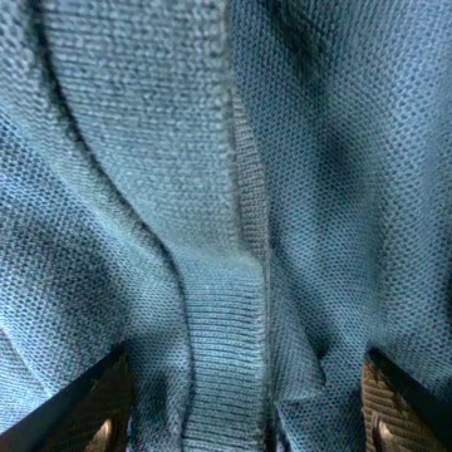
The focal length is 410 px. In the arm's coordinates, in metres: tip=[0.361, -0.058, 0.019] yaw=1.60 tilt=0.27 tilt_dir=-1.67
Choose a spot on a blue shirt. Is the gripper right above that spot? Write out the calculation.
Blue shirt: at (350, 188)
Where the gripper would land: (245, 371)
Offset right in the image ≈ 0.019 m
Offset up in the image ≈ 0.041 m
Image right, in the arm's axes = (cos(yaw), sin(yaw)) = (cos(1.60), sin(1.60)) = (-0.029, 1.000)
Image up, in the arm's axes = (-sin(yaw), cos(yaw)) = (-1.000, -0.029)
Move = offset right × image right + offset up × image up = 0.019 × (-0.029, 1.000) + 0.041 × (-1.000, -0.029) = (-0.042, 0.018) m
Target = tip + move = (0.361, -0.058) + (-0.042, 0.018) = (0.319, -0.040) m
Length of the move = √((-0.042)² + 0.018²) = 0.046 m
Lined up (within 0.02 m)? 0.046 ≥ 0.02, so no
